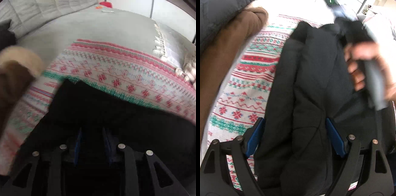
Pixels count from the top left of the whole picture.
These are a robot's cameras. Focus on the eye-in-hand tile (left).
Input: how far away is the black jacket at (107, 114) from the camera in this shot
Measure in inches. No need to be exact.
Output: Approximately 5in.
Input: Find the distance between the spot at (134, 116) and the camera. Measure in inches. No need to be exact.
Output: Approximately 5in.
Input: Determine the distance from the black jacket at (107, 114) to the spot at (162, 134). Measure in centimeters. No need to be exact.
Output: Approximately 10cm.
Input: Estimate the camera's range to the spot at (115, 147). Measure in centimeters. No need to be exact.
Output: Approximately 8cm.
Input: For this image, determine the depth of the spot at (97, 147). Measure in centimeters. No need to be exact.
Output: Approximately 11cm.
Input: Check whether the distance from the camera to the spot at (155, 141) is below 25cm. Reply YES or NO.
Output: YES.
